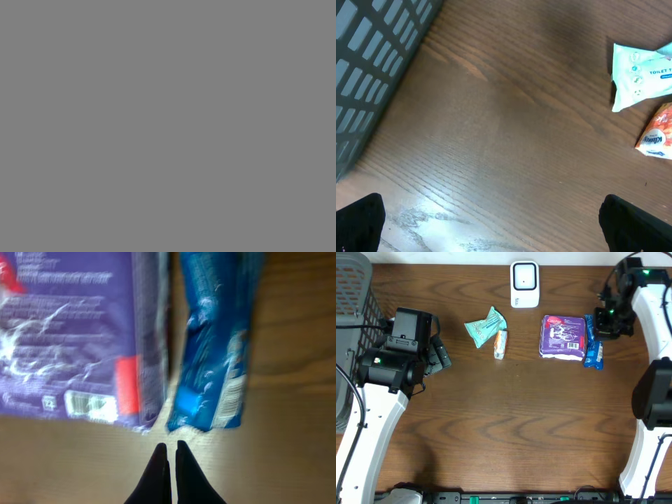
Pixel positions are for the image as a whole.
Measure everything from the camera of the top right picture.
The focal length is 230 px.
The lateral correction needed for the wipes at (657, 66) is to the right.
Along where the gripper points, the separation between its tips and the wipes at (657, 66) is 8.2 in.
